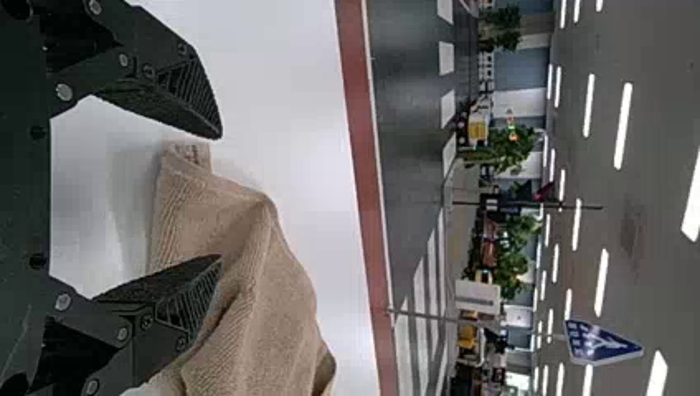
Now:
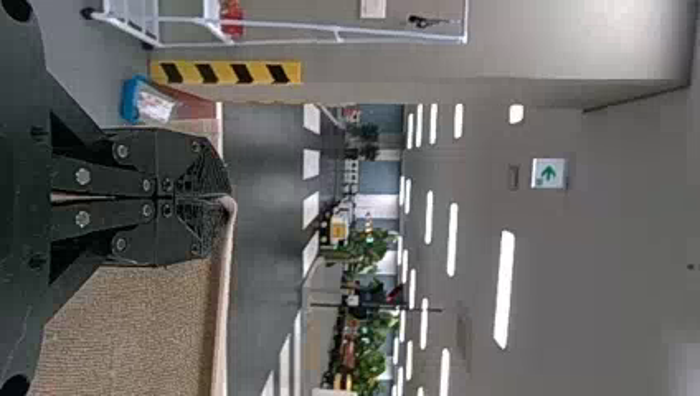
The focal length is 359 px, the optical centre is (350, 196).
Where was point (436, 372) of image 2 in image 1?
[592, 272]
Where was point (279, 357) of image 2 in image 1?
[427, 246]
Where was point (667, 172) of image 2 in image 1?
out of view
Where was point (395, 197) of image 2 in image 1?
[540, 90]
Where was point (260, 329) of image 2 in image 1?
[410, 219]
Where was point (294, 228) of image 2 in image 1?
[433, 128]
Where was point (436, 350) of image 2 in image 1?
[592, 250]
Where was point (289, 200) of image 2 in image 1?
[427, 99]
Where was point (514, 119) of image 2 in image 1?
out of view
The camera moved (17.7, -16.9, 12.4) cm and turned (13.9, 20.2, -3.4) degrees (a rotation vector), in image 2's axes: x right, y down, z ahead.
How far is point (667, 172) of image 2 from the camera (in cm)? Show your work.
In image 1: out of view, so can't triangulate
Depth ~ 181.3 cm
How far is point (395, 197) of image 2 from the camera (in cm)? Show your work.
In image 1: (540, 90)
Lens distortion: small
Without the rotation = (540, 90) rotated by (-13.9, -20.2, 3.4) degrees = (397, 193)
Disparity in y = 193 - 197 = -4 px, too small to triangulate
Depth ~ 1393.8 cm
